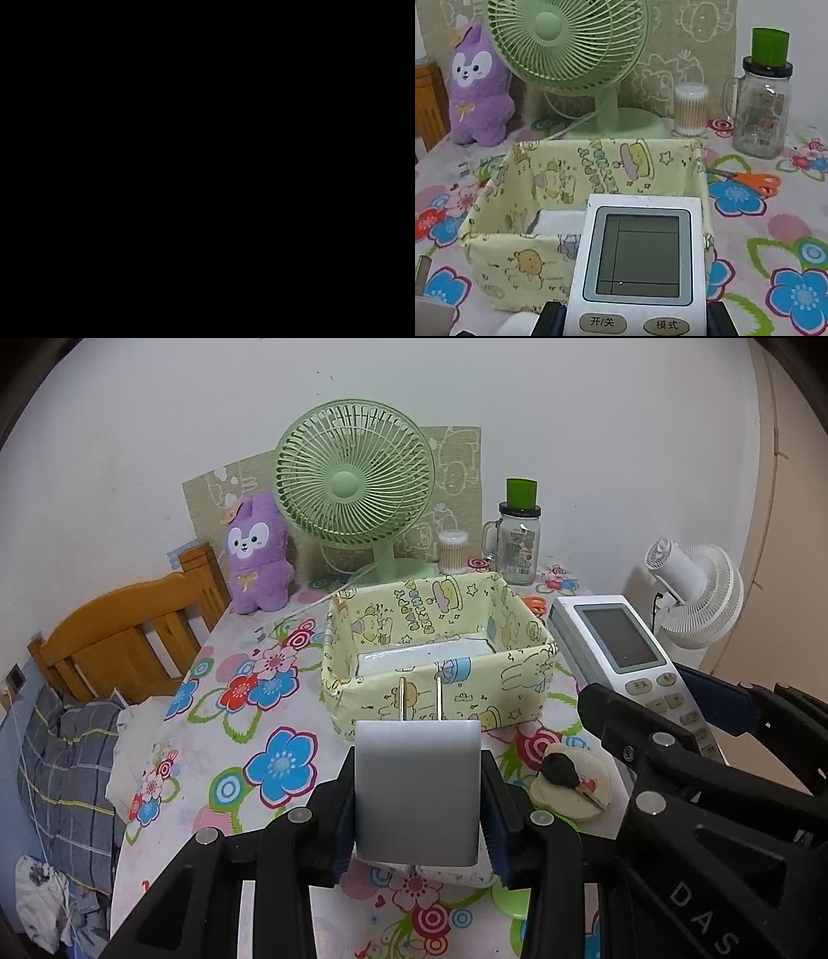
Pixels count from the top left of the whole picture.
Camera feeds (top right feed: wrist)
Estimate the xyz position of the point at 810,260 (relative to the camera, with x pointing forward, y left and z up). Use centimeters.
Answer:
(34.2, -19.8, -9.2)

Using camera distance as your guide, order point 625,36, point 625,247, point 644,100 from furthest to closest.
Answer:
point 644,100 → point 625,36 → point 625,247

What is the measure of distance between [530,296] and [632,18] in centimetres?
30.5

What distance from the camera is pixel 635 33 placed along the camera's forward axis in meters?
0.403

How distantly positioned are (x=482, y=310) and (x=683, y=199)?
0.887 feet

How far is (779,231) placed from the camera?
38.5cm

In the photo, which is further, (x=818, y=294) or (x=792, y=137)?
(x=792, y=137)

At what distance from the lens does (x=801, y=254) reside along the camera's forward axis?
0.350 m

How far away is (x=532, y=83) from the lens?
48.3 cm

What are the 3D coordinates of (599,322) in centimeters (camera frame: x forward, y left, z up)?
(10.2, 0.7, -4.5)

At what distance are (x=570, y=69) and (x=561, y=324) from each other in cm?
37.1

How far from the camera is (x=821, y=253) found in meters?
0.348

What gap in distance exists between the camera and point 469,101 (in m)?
0.585

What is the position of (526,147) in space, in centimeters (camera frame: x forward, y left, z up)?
(38.9, 10.2, 2.3)

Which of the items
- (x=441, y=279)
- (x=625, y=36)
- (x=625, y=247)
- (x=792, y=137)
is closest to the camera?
(x=625, y=247)

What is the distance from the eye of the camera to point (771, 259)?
34.9cm

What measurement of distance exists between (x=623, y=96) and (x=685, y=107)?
0.138 m

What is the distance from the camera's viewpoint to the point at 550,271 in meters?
0.269

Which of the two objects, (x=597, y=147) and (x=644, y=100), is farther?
(x=644, y=100)

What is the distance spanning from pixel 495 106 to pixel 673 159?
35.6cm

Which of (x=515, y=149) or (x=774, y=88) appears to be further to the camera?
(x=774, y=88)

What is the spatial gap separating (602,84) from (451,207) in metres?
0.263

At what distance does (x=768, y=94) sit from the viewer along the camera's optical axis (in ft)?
1.553
